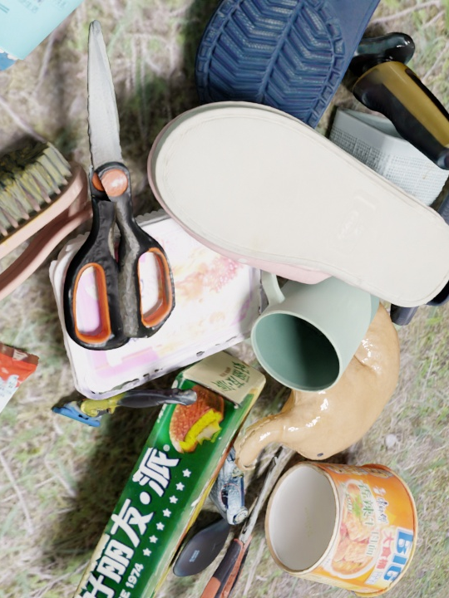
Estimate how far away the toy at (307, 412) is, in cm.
74.6
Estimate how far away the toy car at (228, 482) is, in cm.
77.4
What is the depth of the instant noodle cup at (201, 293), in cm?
61.0
